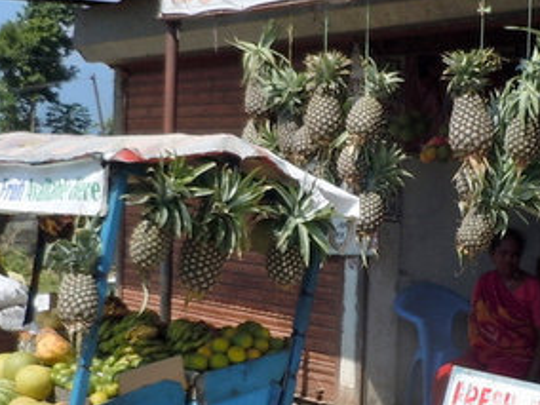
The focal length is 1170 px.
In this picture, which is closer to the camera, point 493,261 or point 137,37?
point 493,261

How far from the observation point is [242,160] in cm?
534

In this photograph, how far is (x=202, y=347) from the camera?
5.80 m

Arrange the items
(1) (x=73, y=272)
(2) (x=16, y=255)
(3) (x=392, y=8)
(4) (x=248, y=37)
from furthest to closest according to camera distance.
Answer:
(2) (x=16, y=255) → (4) (x=248, y=37) → (3) (x=392, y=8) → (1) (x=73, y=272)

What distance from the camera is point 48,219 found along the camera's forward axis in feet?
24.1

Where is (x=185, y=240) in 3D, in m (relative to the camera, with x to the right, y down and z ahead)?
(-0.40, 0.18, 5.65)

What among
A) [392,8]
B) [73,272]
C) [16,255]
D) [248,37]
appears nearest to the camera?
[73,272]

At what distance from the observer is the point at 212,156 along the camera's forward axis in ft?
17.4

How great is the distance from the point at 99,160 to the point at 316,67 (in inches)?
102

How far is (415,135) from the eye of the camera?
7949 mm

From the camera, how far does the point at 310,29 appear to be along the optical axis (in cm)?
881

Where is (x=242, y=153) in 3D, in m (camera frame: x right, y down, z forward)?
(-0.12, -0.22, 5.27)

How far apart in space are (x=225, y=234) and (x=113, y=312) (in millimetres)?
1233

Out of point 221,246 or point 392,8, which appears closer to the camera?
point 221,246

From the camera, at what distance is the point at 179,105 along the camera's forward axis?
1076 cm

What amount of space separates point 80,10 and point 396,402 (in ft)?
17.3

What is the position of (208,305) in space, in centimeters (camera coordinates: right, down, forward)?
(-55, 92, 1045)

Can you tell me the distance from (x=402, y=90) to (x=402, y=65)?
193 millimetres

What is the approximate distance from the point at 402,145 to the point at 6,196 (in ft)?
10.7

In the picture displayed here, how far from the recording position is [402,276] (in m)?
8.65

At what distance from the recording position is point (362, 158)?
23.0 ft

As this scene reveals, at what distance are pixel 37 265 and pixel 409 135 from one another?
268 centimetres
